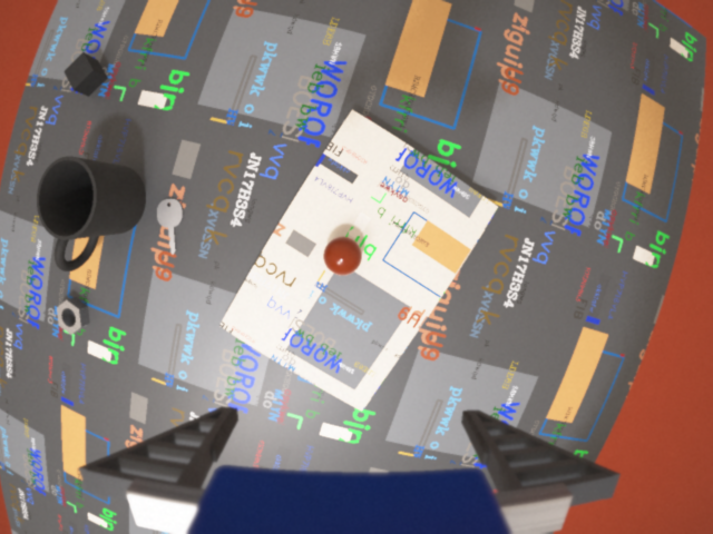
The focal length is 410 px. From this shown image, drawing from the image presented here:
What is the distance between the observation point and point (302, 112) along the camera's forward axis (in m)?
0.349

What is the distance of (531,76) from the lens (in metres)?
0.346

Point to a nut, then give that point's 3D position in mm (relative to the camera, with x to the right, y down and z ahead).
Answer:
(68, 318), at (-306, 55, 364)

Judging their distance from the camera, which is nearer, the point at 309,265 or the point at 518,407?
the point at 309,265

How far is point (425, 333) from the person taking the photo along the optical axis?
1.233 ft

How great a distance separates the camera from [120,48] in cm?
33.5

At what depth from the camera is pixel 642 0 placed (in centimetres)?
33.1

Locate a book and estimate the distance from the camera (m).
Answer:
[392, 279], 0.351 m

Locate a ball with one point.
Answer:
(342,256)

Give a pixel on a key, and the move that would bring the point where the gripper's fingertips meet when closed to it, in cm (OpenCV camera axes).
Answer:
(171, 218), offset (-17.0, -9.0, 23.8)

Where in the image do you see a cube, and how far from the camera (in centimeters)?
[85, 75], 31.1 centimeters

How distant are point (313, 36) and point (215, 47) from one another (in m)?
0.094

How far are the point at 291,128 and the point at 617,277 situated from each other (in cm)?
35.7

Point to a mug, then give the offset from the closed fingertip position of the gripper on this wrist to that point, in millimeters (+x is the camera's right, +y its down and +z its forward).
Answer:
(75, 200), offset (-262, -107, 206)

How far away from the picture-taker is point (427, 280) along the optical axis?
351 mm

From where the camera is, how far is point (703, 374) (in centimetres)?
112.0

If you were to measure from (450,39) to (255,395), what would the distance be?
389 mm

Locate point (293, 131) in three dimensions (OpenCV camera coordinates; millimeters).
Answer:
(-56, -120, 351)

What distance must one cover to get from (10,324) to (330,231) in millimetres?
405

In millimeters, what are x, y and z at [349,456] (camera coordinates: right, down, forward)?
(-8, 194, 392)

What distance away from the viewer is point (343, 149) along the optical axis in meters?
0.336

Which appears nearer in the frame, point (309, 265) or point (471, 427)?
point (471, 427)

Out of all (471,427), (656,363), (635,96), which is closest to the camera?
(471,427)
